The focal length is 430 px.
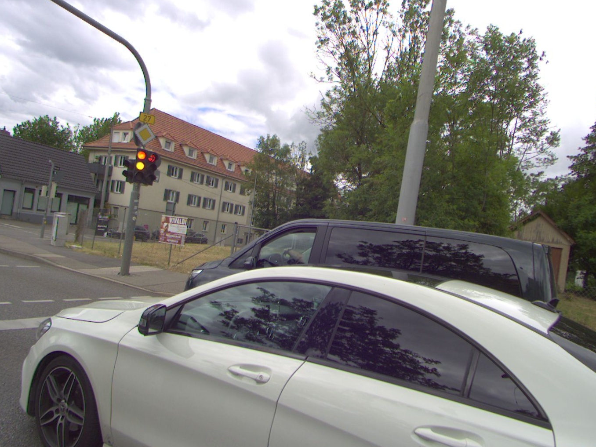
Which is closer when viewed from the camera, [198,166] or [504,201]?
[504,201]

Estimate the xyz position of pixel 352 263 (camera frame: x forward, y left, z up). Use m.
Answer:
(2.43, -0.30, -0.22)

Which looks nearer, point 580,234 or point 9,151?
point 580,234

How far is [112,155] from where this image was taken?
51.3 m

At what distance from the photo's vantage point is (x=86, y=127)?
193 feet

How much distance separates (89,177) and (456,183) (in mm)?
42015

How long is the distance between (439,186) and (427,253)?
7993mm

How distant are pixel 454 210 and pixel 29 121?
54102mm

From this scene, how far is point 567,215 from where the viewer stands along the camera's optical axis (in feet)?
69.7

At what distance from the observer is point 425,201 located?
1095 cm

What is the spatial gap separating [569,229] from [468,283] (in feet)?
73.8

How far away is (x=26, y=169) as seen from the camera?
3952cm

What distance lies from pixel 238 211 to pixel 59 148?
2409 cm

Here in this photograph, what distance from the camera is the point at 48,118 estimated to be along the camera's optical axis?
164 ft

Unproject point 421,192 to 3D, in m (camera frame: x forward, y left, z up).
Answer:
(10.09, -2.87, 0.68)

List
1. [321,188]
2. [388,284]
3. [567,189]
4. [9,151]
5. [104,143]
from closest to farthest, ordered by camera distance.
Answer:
[388,284] → [567,189] → [9,151] → [321,188] → [104,143]

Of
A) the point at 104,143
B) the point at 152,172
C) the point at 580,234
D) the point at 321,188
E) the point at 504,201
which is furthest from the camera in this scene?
the point at 104,143

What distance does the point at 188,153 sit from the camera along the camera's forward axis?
55.4 meters

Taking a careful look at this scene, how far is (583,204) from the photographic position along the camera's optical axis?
2053 cm

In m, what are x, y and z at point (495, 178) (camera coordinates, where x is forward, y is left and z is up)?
(13.70, -6.21, 1.35)

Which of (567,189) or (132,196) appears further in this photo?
(132,196)

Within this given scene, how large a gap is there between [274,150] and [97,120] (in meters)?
29.6

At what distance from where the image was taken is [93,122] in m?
59.0
